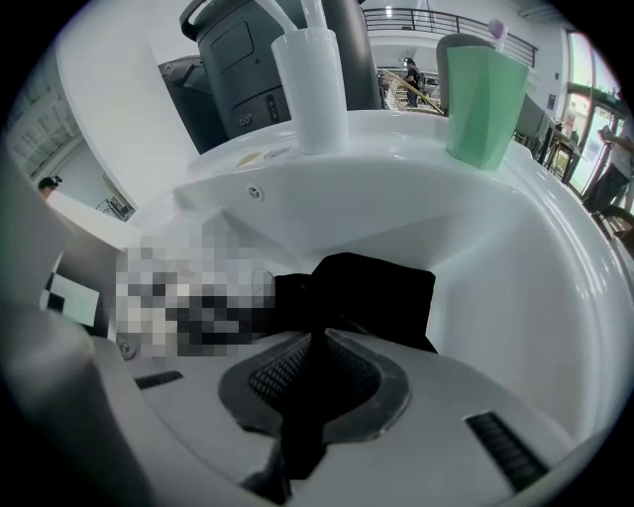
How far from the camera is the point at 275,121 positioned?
14.00 inches

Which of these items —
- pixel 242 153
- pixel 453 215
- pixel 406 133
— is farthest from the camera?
pixel 242 153

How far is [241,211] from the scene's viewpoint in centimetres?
21.8

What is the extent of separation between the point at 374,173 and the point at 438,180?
5.2 cm

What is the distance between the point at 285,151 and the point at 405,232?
0.17 metres

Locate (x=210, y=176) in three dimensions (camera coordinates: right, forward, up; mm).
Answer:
(-178, 197, 127)

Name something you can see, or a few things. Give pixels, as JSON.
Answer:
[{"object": "white cup", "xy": [309, 85]}, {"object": "green cup", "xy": [479, 93]}]

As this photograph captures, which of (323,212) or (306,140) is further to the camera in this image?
(323,212)

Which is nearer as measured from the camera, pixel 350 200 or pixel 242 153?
pixel 350 200

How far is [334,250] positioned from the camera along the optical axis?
19.7 cm

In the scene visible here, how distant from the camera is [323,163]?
125mm

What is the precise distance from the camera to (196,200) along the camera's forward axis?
0.816 ft

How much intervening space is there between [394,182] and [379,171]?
0.02 metres

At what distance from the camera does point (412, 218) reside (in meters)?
0.12

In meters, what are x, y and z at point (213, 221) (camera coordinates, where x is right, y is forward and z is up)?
(-0.180, 0.222, 0.056)

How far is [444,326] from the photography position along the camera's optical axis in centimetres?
12.3

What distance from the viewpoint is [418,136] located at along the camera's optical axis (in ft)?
0.39

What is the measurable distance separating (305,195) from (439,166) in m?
0.13
